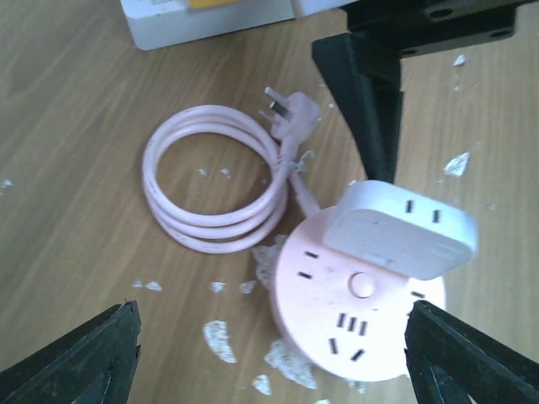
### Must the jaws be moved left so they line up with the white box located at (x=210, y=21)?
yep

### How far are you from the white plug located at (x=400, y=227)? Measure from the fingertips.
About 8 cm from the white plug located at (x=400, y=227).

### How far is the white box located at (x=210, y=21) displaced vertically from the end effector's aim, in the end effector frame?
That's 9 cm up, gripper frame.

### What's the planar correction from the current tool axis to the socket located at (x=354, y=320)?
To line the gripper up with the socket located at (x=354, y=320) in its own frame, it should move 5 cm right and 6 cm down.

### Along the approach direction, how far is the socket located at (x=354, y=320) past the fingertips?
7 cm or so.

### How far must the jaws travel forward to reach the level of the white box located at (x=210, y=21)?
Roughly 23 cm.

